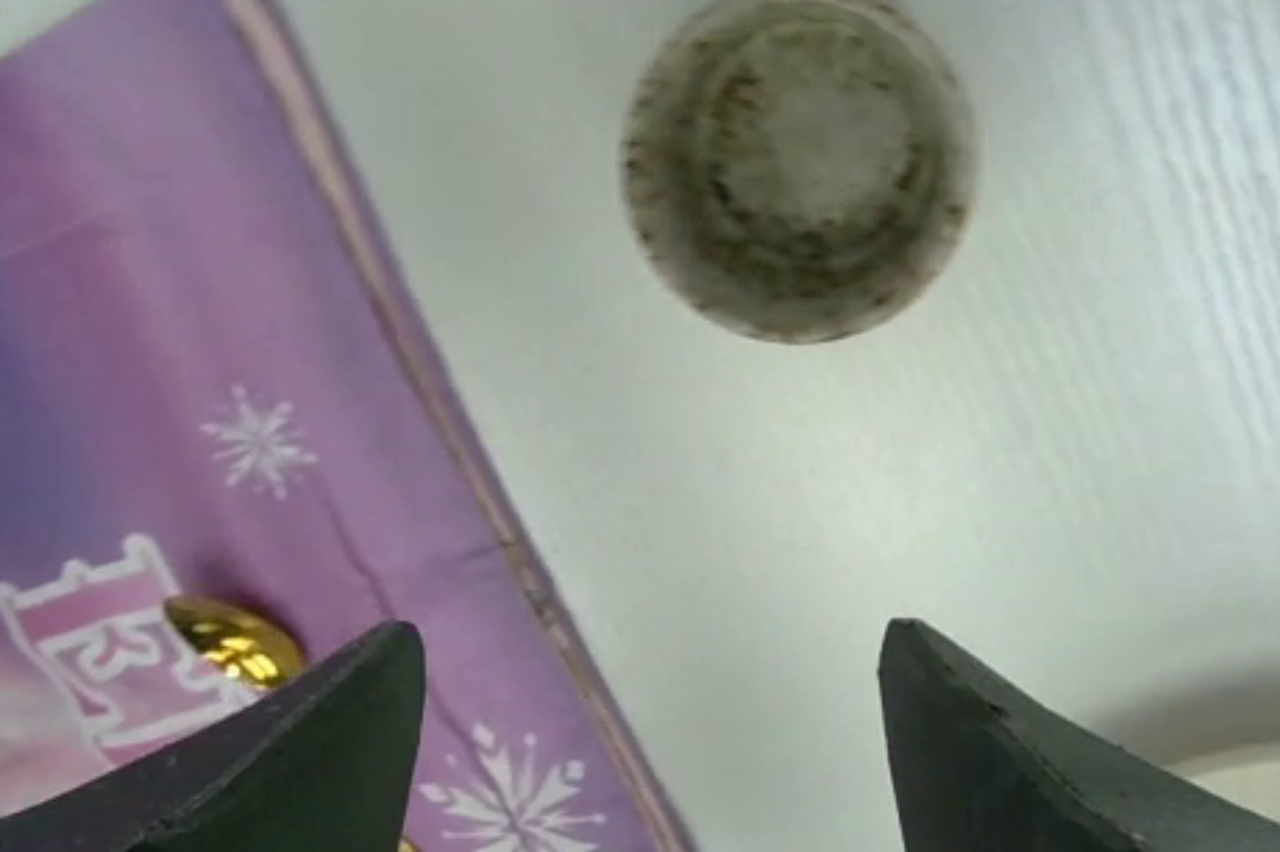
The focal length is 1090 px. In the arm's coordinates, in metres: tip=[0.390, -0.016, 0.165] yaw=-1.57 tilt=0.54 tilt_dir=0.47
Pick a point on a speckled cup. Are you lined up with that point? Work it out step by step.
Speckled cup: pixel (797, 162)
Spot straight below the gripper: (804, 347)
Error right in the image ≈ -0.005 m
Error up in the image ≈ 0.047 m
Image right, in the arm's axes = (cos(yaw), sin(yaw)) = (cos(-1.57), sin(-1.57)) = (0.001, -1.000)
Image up, in the arm's axes = (-sin(yaw), cos(yaw)) = (1.000, 0.001)
Move = error right · image right + error up · image up = -0.005 · (0.001, -1.000) + 0.047 · (1.000, 0.001) = (0.047, 0.005) m
Target = tip + move = (0.390, -0.016) + (0.047, 0.005) = (0.437, -0.011) m
Distance to move = √(0.047² + 0.005²) = 0.047 m
Lined up (within 0.02 m)? 0.047 ≥ 0.02, so no
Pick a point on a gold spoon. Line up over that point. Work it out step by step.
Gold spoon: pixel (246, 644)
Spot straight below the gripper: (804, 347)
Error right in the image ≈ -0.175 m
Error up in the image ≈ -0.111 m
Image right, in the arm's axes = (cos(yaw), sin(yaw)) = (cos(-1.57), sin(-1.57)) = (0.001, -1.000)
Image up, in the arm's axes = (-sin(yaw), cos(yaw)) = (1.000, 0.001)
Move = error right · image right + error up · image up = -0.175 · (0.001, -1.000) + (-0.111) · (1.000, 0.001) = (-0.111, 0.175) m
Target = tip + move = (0.390, -0.016) + (-0.111, 0.175) = (0.279, 0.159) m
Distance to move = √((-0.111)² + 0.175²) = 0.207 m
Lined up already (within 0.02 m)? 0.207 ≥ 0.02, so no
